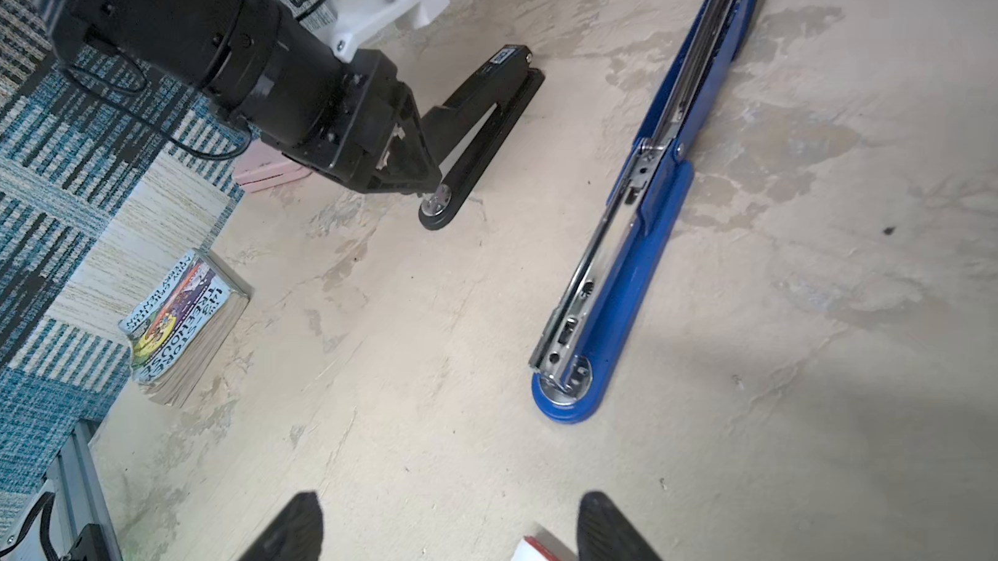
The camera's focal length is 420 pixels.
[request] Suppose the robot spins its wrist half a turn around the camera's viewing axis. Would the black stapler at (488, 93) then appear right or left of the blue stapler at (639, 208)?
(a) right
(b) left
[reply] a
[request] Reading the objects left to right like words in a sentence, does the blue stapler at (639, 208) come before or after the black stapler at (488, 93)?
(a) before
(b) after
[reply] b
